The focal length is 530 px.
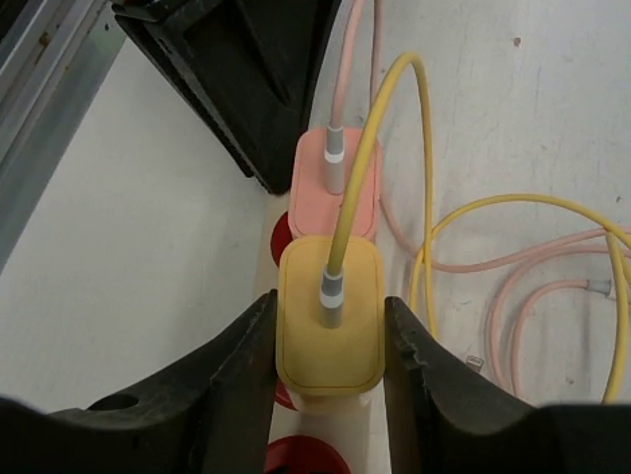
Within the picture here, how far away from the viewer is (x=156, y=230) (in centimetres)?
24.2

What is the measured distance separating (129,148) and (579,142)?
222 millimetres

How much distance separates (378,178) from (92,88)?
0.202 metres

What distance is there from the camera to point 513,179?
0.818 feet

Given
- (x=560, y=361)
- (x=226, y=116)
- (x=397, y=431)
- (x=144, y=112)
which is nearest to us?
(x=397, y=431)

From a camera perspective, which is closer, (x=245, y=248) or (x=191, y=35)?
(x=191, y=35)

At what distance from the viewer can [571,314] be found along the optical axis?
220mm

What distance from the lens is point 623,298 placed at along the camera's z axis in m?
0.219

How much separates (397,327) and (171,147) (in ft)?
0.593

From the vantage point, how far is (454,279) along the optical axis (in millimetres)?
228

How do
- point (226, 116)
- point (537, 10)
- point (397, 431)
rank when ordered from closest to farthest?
point (397, 431) → point (226, 116) → point (537, 10)

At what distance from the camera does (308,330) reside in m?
0.133

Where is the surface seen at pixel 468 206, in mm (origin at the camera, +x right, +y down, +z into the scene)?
(71, -14, 241)

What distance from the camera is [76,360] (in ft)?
0.713

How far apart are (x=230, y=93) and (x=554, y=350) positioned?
164 millimetres

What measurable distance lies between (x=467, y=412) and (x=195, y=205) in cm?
19.7

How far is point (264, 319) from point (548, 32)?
0.257 m

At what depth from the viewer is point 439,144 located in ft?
0.848

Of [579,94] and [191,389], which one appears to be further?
[579,94]

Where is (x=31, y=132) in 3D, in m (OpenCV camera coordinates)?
(-0.147, -0.054, 0.285)

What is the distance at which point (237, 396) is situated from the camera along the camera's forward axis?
95 mm

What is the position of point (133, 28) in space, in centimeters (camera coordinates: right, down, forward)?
(-6.4, -7.3, 19.2)

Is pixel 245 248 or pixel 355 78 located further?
pixel 355 78
